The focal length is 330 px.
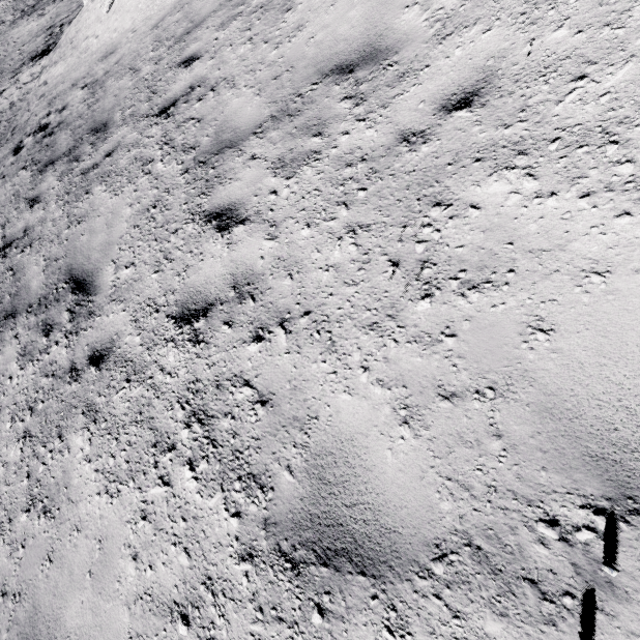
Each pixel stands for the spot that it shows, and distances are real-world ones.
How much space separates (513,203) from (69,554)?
4251 millimetres

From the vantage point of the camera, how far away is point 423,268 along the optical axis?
2.20 meters

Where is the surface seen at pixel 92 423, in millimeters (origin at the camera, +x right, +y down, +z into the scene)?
(-2214, 1003, 3199)

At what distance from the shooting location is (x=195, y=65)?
5.32 m

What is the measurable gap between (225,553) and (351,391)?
1.32 metres

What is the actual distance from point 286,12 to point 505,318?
5052mm

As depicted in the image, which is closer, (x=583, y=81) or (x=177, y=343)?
(x=583, y=81)

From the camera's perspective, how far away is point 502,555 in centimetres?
153

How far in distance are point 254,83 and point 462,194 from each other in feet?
11.1

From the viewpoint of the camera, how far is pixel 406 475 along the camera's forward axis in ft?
5.98

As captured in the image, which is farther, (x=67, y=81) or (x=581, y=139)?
(x=67, y=81)

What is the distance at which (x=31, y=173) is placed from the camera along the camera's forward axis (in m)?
7.38

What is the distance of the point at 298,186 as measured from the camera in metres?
3.04

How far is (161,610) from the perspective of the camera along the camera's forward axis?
2.19 metres

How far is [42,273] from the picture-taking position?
197 inches

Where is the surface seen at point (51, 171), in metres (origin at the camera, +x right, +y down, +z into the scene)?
(-5.59, -3.09, 6.81)

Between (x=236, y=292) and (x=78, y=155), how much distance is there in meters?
6.12

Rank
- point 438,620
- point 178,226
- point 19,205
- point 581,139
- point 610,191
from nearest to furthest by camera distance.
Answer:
point 438,620 < point 610,191 < point 581,139 < point 178,226 < point 19,205

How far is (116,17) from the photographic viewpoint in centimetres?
915

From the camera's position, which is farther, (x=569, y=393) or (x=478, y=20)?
(x=478, y=20)

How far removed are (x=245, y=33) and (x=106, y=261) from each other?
3878mm

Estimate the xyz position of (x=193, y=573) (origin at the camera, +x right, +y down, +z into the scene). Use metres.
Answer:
(-0.84, 1.67, 2.18)

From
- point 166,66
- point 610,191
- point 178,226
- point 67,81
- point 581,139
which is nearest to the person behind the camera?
point 610,191
